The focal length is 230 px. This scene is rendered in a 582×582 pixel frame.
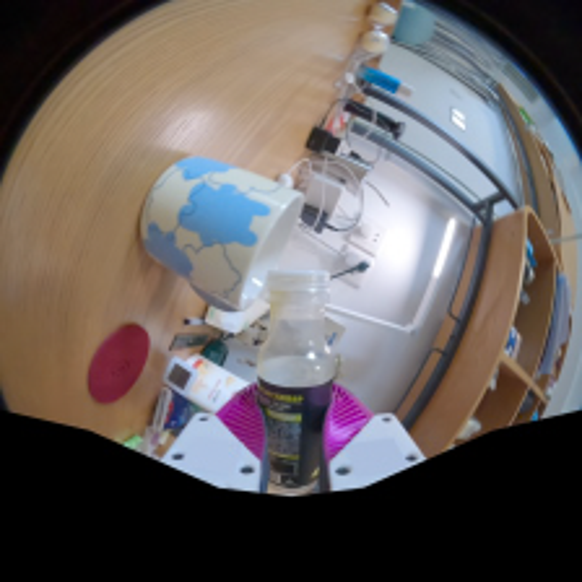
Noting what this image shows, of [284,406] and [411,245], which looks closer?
[284,406]

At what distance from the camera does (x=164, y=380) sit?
10.35 inches

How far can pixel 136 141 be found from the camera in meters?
0.074

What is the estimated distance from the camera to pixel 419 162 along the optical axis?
0.525 metres

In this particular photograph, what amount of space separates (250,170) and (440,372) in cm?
56.5

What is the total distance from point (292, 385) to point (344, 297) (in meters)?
0.478

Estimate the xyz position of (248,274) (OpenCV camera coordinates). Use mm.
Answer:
(-21, -7, 105)

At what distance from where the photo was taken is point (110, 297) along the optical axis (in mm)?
114

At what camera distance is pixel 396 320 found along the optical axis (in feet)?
1.822

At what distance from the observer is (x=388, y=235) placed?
0.557 metres

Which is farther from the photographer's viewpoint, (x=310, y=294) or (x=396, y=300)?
(x=396, y=300)

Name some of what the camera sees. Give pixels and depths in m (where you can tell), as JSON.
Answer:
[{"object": "globe", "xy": [209, 229], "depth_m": 0.101}, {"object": "clear bottle", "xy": [300, 365]}]

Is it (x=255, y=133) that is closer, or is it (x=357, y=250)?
(x=255, y=133)

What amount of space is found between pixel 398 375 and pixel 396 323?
5.98 inches

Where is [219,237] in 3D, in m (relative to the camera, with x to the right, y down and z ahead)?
(-0.034, -0.024, 0.101)

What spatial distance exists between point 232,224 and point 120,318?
4.68 inches

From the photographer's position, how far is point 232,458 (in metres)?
0.063

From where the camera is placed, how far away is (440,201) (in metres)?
0.559
